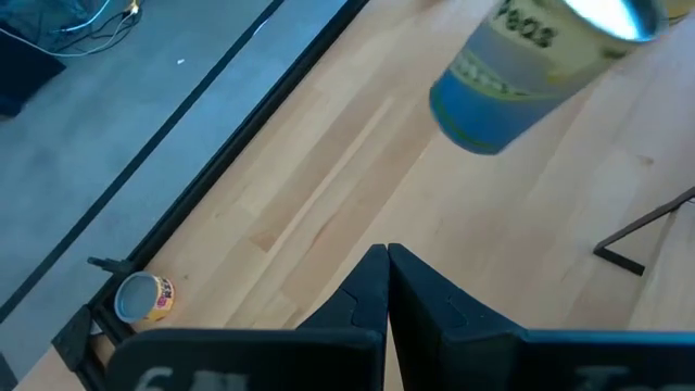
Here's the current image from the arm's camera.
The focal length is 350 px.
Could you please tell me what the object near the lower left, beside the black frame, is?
A small can

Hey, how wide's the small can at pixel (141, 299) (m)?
0.07m

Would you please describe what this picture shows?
A black gripper is over a light wooden tabletop with a small can by a black frame at the left, a larger blue and cream container at the top right, and a grey floor beyond the table's edge.

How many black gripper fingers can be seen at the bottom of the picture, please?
There are two black gripper fingers.

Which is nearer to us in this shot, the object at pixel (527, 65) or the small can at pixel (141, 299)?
The object at pixel (527, 65)

